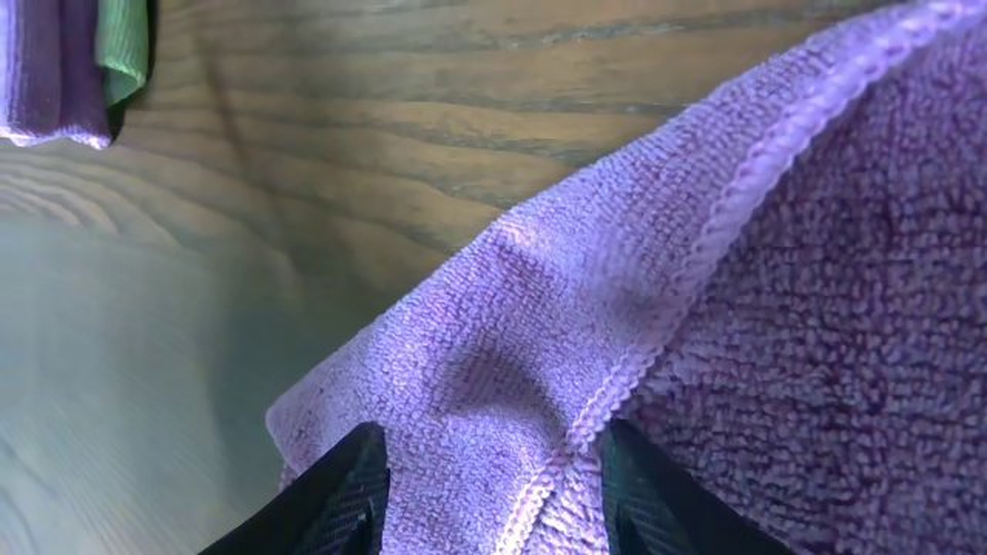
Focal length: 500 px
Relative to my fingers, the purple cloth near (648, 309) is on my right.
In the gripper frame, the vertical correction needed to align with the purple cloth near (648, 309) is 2.6 centimeters up.
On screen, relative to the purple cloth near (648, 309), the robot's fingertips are lower.
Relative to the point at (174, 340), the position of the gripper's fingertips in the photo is lower.
